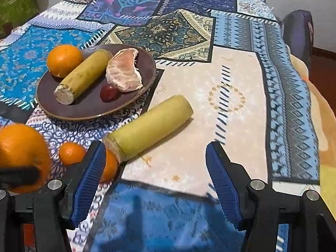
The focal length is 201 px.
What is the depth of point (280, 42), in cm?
37.4
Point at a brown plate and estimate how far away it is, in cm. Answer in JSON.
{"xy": [82, 112], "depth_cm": 25.2}
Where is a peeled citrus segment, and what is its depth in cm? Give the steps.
Pixel: (124, 70)
Edge pixels: (106, 73), (137, 69)
Apparent size = √((137 - 106)² + (73 - 69)²) = 31 px
Real size ≈ 4.7 cm
Depth = focal length · real size / apparent size = 201 · 4.7 / 31 = 30.5 cm
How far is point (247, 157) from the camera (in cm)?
20.7
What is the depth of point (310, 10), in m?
1.037
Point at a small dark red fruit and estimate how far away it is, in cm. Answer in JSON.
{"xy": [109, 92], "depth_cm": 26.1}
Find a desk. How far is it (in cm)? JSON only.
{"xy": [225, 90], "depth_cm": 27.8}
